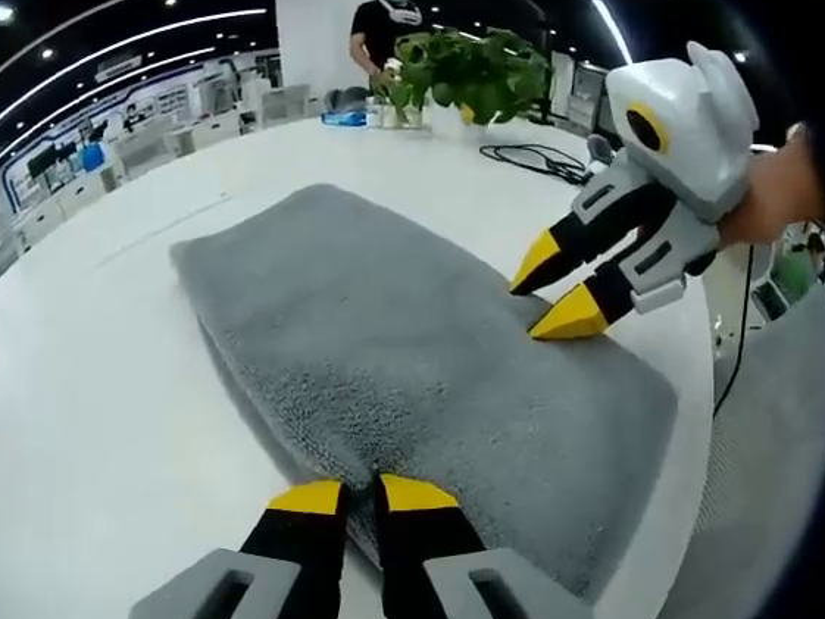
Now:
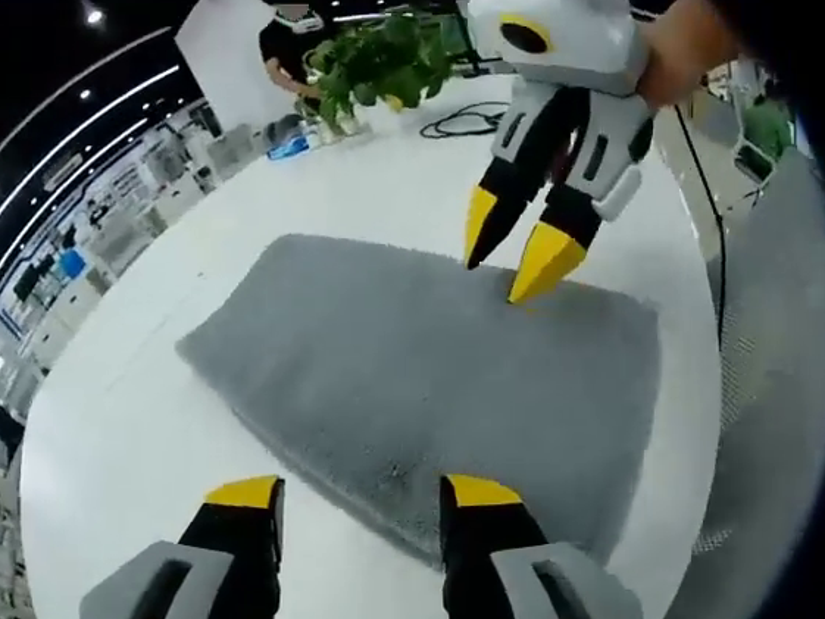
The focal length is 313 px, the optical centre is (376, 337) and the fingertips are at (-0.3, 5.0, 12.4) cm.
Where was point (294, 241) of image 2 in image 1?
[329, 192]
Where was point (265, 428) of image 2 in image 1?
[234, 356]
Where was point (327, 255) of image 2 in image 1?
[359, 215]
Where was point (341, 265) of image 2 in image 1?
[376, 227]
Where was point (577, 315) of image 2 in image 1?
[596, 371]
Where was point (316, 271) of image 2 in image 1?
[348, 224]
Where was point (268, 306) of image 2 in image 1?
[286, 238]
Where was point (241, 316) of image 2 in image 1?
[251, 244]
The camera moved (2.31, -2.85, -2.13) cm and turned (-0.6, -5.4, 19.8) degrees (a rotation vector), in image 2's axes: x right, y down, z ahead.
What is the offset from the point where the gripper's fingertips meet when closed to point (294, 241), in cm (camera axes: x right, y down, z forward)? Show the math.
In image 1: (329, 192)
Lens distortion: too large to triangulate
Depth ≈ 32.2 cm
Right of the camera ≈ -8.9 cm
Down from the camera ≈ -10.4 cm
Offset = (right, down, depth) - fingertips = (-8.9, -10.4, 32.2) - (-0.3, 5.0, 12.4) = (-8.6, -15.4, 19.8) cm
Between the fingers? no
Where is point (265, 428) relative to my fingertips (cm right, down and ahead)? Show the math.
In image 1: (234, 356)
Lens distortion: too large to triangulate
Depth ≈ 19.2 cm
Right of the camera ≈ -7.3 cm
Down from the camera ≈ 6.0 cm
Offset = (right, down, depth) - fingertips = (-7.3, 6.0, 19.2) - (-0.3, 5.0, 12.4) = (-7.0, 1.0, 6.8) cm
Between the fingers? no
